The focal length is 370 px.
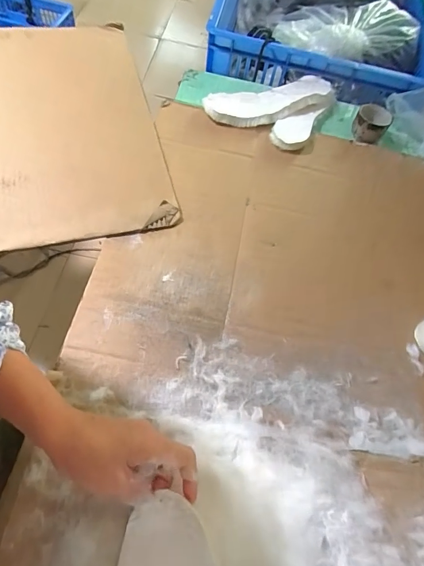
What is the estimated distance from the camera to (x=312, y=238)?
1.806 ft

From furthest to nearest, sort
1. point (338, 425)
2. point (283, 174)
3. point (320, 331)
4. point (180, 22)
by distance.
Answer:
point (180, 22) → point (283, 174) → point (320, 331) → point (338, 425)

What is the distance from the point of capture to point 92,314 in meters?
0.459

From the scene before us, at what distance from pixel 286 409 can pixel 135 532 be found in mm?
198

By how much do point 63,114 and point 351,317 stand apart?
2.027 ft

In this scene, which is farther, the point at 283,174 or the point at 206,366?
the point at 283,174

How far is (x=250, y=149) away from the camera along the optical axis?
642mm

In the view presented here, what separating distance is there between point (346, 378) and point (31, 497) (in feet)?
1.171

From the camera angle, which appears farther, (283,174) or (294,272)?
(283,174)

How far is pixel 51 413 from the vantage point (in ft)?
0.949

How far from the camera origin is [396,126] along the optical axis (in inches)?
27.95

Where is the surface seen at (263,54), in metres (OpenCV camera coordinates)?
(0.102, -0.446, 0.717)

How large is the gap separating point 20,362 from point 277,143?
538 millimetres

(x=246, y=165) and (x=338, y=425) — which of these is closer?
(x=338, y=425)

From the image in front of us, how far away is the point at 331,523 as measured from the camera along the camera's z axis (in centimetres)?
34.8

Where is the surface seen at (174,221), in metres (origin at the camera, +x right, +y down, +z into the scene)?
(-0.055, -0.091, 0.542)

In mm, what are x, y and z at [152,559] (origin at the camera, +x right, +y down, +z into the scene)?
(-50, 234, 309)

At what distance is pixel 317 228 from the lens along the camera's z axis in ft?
1.833

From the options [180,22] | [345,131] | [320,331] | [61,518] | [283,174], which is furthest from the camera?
[180,22]

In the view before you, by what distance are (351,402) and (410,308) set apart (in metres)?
0.170

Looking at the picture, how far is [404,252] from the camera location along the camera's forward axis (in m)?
0.541

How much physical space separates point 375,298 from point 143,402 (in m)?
0.340

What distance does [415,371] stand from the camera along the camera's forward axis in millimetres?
467
